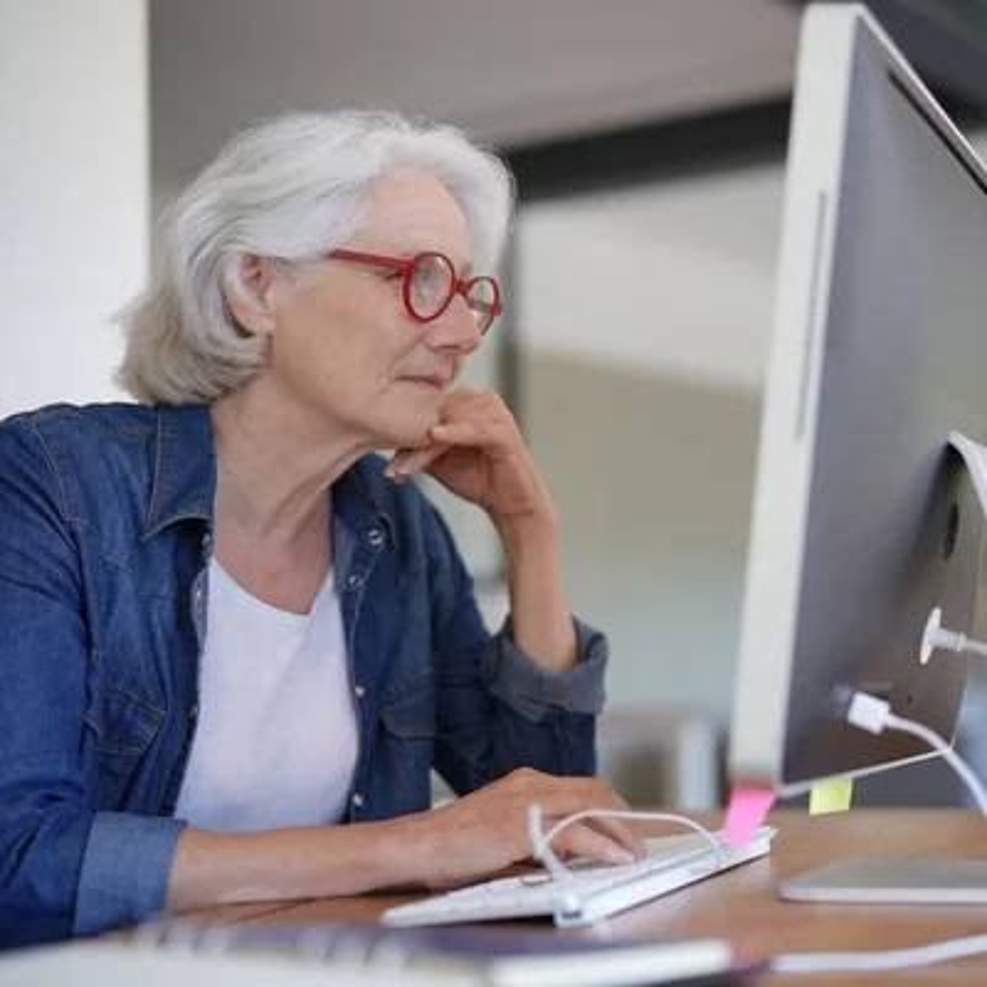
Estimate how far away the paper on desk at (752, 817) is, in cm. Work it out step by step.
Opposite edges: (756, 788), (739, 848)
Actual span ≈ 3.4 cm
Span in pixels = √((756 − 739)² + (848 − 788)²) = 62 px
Focal length ≈ 1640 px
Distance = focal length × actual span / span in pixels = 1640 × 3.4 / 62 = 89.9 cm
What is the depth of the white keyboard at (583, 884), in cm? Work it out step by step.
Opposite edges: (396, 926), (774, 829)
Actual span ≈ 23.8 cm
Span in pixels = √((774 − 396)² + (926 − 829)²) = 390 px
Distance = focal length × actual span / span in pixels = 1640 × 23.8 / 390 = 100.1 cm
